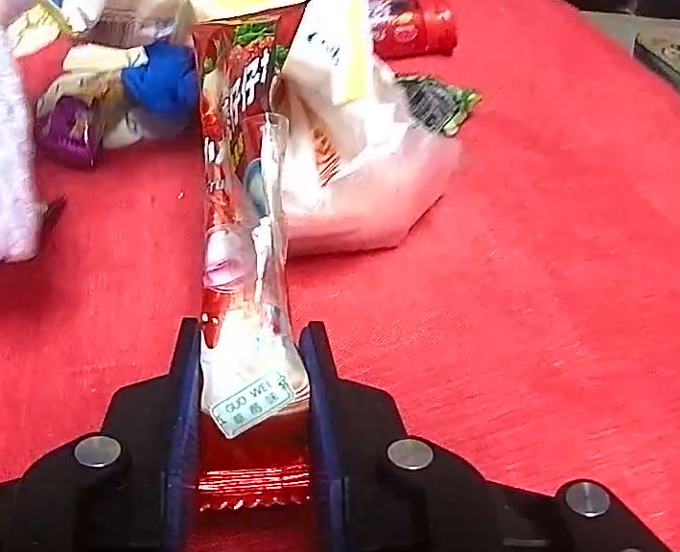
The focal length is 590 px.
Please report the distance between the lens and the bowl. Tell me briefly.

No bowl in view, so I can't say.

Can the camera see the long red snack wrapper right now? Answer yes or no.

Yes

